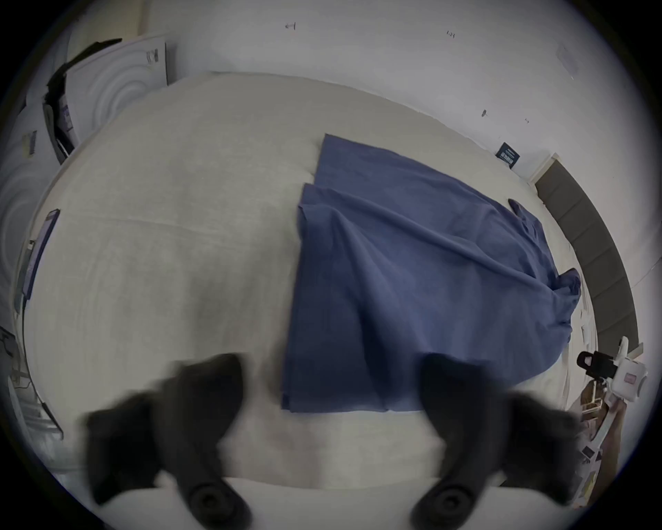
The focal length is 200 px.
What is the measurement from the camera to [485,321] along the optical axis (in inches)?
6.37

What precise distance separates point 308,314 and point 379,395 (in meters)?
0.073

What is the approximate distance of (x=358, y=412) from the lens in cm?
10.6

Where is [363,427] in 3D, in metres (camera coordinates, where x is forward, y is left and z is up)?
(0.102, -0.021, -0.108)

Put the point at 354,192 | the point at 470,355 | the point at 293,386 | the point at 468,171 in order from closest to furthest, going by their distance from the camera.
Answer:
1. the point at 293,386
2. the point at 470,355
3. the point at 354,192
4. the point at 468,171

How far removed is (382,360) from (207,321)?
0.389 ft

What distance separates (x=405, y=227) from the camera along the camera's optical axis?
179 millimetres

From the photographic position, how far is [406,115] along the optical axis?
0.460m

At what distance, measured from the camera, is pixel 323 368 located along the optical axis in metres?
0.113

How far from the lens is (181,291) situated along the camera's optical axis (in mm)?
116

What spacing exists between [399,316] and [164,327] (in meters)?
0.167

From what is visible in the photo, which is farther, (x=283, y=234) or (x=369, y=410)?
(x=283, y=234)

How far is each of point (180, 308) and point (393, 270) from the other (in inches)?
6.56

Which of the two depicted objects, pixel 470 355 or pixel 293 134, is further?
pixel 293 134

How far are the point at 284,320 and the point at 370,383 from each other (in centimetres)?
6.9

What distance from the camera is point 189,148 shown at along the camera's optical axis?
0.182 meters

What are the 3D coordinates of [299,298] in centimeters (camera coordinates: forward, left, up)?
(13.4, 2.2, -2.3)

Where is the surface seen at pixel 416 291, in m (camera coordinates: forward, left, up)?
(0.155, -0.072, -0.022)

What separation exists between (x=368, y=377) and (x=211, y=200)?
0.631 ft

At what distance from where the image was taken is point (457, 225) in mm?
217

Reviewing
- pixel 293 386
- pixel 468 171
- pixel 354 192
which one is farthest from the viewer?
pixel 468 171

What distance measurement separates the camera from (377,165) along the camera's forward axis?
0.234m

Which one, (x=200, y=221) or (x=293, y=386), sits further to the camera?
(x=200, y=221)
